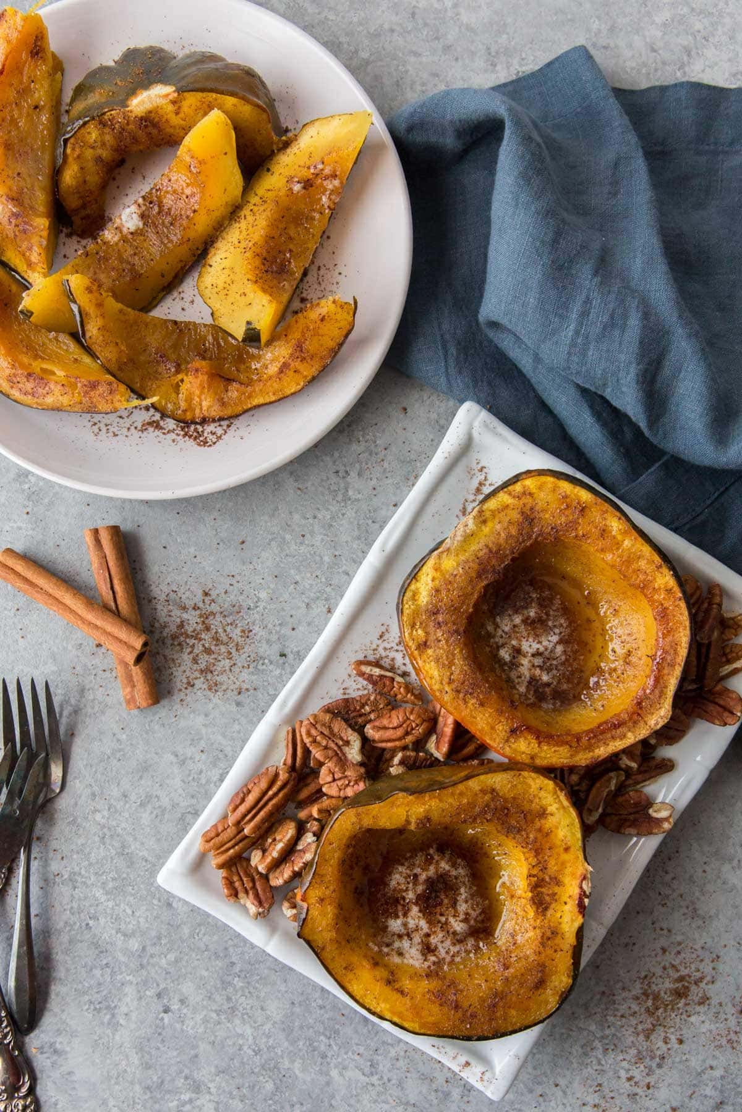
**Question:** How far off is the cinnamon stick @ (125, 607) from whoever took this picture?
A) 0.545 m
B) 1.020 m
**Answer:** A

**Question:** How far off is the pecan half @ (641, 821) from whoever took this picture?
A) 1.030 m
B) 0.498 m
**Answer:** B

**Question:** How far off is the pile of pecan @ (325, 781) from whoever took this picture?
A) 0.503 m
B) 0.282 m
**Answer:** A

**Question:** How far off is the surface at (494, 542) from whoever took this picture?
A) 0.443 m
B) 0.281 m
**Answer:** A

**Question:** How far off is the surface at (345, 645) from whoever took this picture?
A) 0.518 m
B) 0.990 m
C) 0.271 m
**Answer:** A

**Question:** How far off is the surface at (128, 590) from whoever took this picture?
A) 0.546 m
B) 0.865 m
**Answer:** A

